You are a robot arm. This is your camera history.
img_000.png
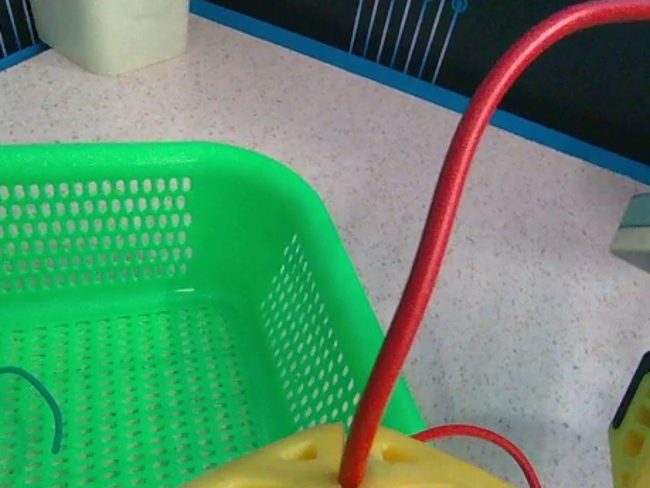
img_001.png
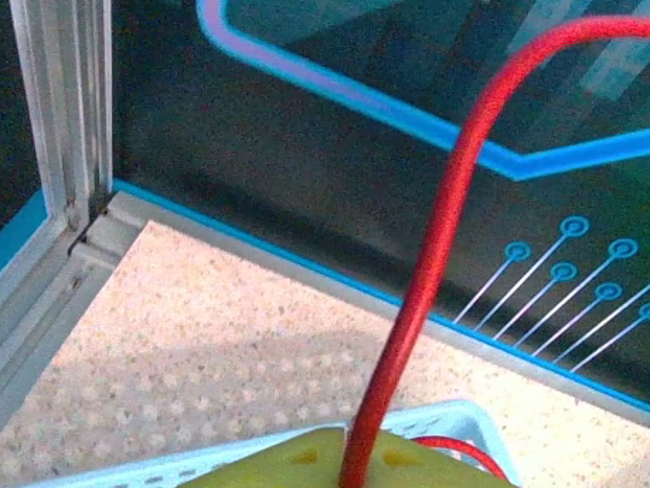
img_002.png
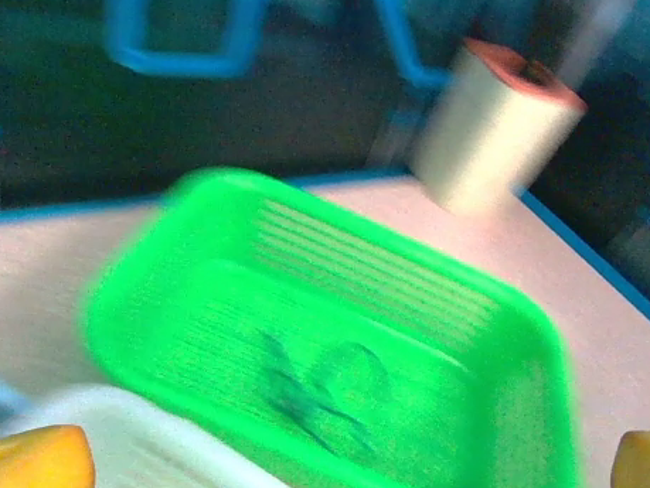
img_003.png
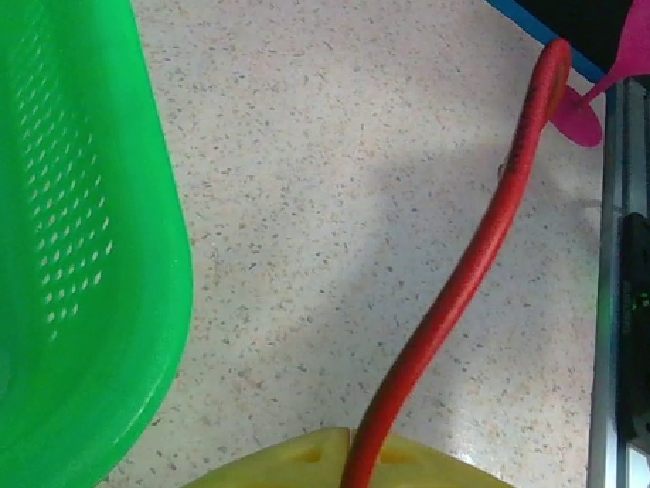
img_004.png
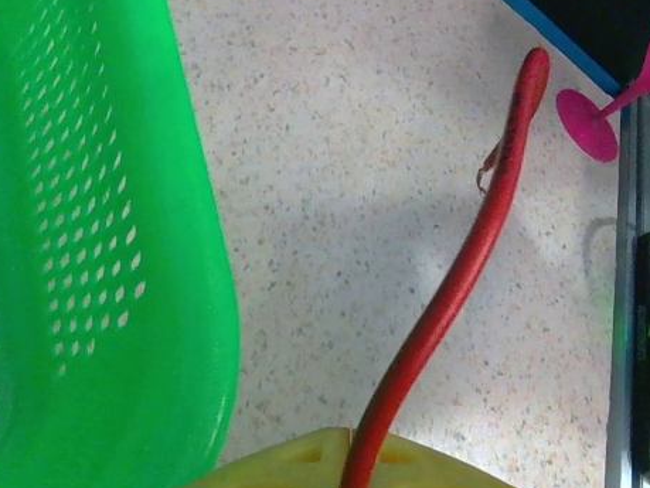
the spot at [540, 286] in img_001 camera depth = 40.2 cm
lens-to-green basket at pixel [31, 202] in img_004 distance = 19.6 cm
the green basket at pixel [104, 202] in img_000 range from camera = 31.5 cm
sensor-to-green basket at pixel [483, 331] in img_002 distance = 54.6 cm
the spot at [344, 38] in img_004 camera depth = 35.6 cm
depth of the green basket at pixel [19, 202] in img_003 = 22.4 cm
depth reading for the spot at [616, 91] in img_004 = 56.4 cm
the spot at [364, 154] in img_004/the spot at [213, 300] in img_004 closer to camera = the spot at [213, 300] in img_004
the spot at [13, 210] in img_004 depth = 20.2 cm
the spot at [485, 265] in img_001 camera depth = 40.3 cm
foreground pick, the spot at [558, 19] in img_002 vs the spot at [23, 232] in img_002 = the spot at [23, 232] in img_002
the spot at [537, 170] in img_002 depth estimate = 93.4 cm
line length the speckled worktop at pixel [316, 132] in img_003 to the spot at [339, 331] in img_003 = 12.7 cm
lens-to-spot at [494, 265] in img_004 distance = 33.3 cm
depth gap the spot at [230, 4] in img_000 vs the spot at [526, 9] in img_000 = 13.8 cm
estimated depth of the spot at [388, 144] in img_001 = 35.1 cm
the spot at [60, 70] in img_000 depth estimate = 53.5 cm
